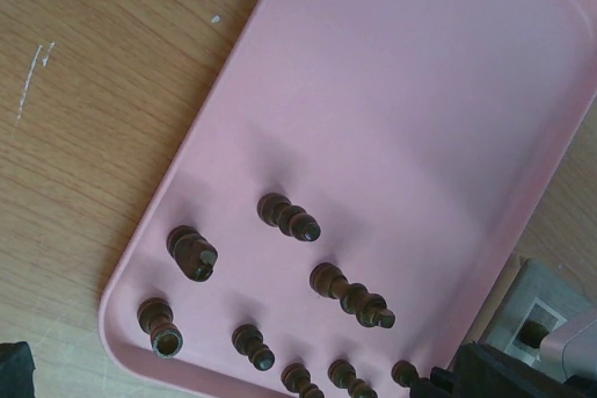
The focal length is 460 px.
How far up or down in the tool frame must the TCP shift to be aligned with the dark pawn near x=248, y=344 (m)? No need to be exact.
Down: 0.09m
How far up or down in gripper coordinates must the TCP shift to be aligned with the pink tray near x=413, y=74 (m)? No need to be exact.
Up: 0.03m
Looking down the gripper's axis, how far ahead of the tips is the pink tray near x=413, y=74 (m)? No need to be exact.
0.18m
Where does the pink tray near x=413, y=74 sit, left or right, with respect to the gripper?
Right
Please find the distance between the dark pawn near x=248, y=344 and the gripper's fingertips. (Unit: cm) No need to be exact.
14cm
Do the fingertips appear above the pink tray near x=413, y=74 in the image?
No
